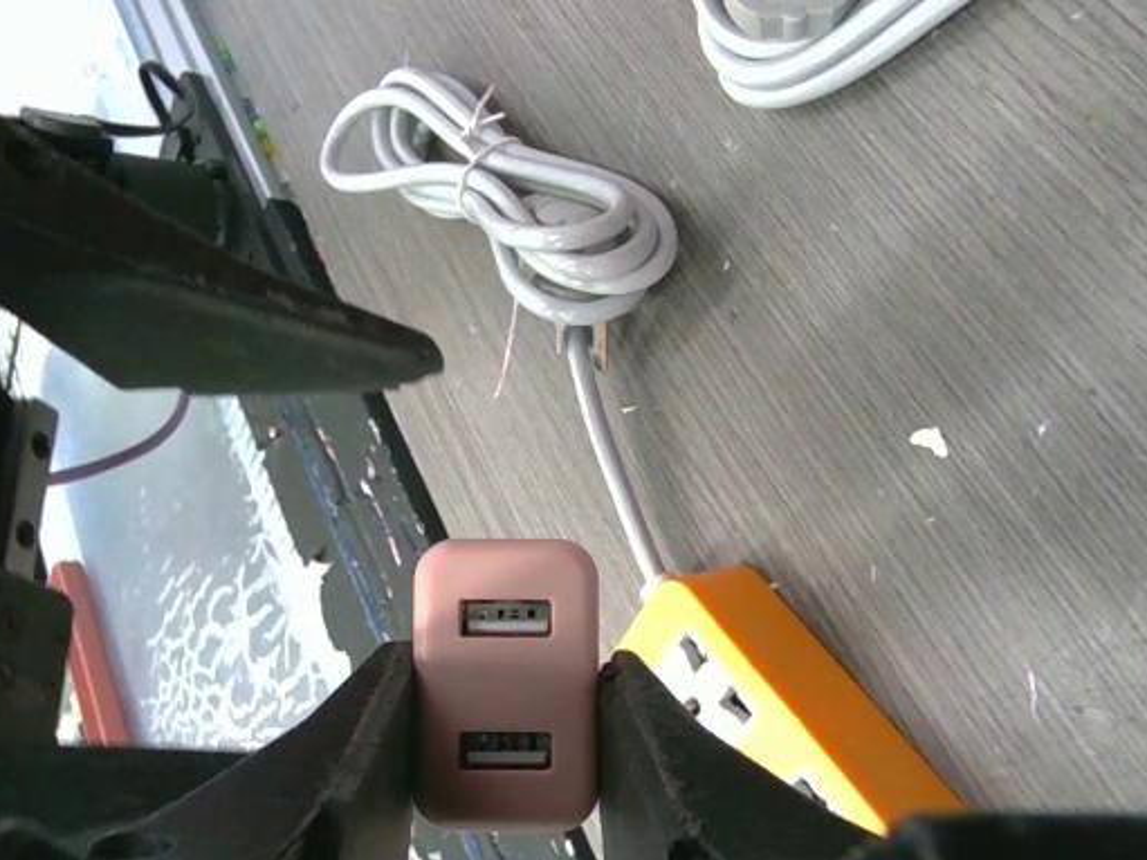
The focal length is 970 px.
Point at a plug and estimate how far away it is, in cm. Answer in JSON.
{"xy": [499, 589], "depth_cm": 13.3}
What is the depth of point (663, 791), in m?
0.088
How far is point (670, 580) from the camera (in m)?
0.273
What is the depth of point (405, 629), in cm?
44.4
